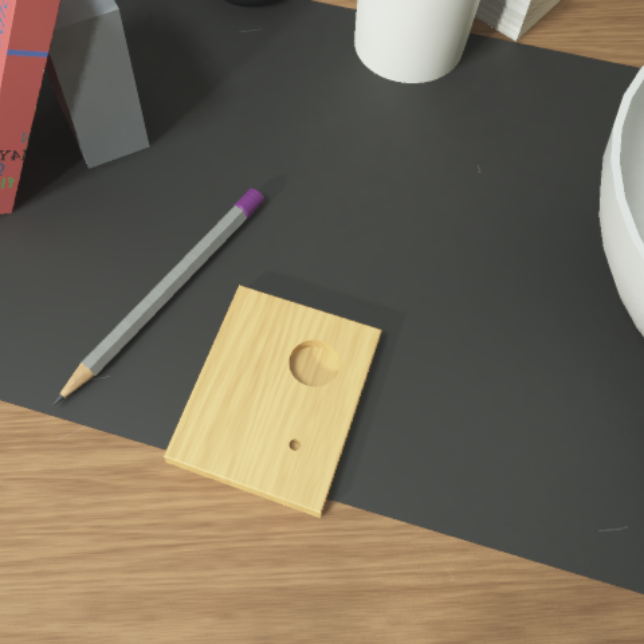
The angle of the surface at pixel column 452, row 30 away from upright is 2°.
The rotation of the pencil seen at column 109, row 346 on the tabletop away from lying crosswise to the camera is 54°.
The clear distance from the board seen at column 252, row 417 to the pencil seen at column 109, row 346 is 0.8 inches.
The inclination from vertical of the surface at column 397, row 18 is 1°.
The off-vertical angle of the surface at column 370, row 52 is 2°.
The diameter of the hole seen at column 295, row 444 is 0.2 inches.
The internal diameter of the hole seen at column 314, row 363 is 0.8 inches.
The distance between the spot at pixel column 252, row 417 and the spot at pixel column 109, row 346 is 2.7 inches.
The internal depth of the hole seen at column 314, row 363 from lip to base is 0.3 inches.
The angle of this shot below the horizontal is 63°.
